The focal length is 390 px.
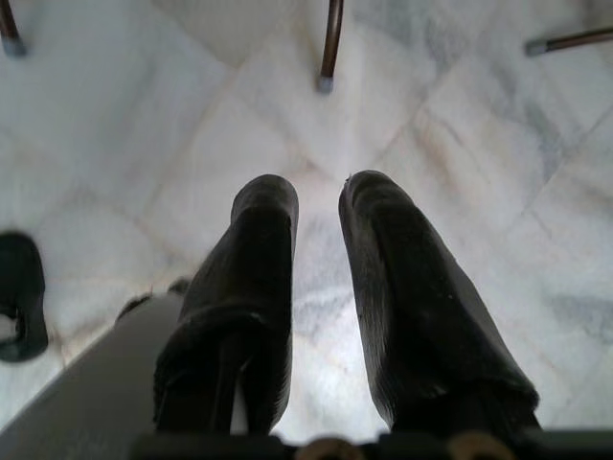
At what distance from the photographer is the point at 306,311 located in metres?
0.657

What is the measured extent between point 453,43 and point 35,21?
710mm

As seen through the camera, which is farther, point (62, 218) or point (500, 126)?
point (500, 126)

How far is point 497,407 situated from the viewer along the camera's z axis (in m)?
0.069

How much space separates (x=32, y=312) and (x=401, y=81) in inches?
28.16

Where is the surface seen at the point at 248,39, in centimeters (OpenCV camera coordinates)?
(-9.8, -31.7, 65.3)

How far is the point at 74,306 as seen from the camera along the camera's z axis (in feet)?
1.966

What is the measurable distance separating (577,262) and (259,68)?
715 millimetres

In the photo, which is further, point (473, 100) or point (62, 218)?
point (473, 100)

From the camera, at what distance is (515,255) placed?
0.735 m

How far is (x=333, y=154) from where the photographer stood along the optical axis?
66.6 centimetres

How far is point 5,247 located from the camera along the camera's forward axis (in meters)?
0.569

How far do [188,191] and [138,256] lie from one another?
130mm

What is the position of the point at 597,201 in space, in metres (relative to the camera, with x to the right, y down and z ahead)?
(0.582, -0.048, 0.762)

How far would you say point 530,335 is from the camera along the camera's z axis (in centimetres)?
74.6

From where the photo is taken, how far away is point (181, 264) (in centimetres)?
61.9

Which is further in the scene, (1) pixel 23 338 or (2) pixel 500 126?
(2) pixel 500 126

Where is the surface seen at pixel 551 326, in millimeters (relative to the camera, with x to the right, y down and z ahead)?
(485, 199, 753)

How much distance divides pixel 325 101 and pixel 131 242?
0.400 meters

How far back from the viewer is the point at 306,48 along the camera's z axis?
0.666m

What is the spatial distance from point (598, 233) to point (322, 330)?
591 mm
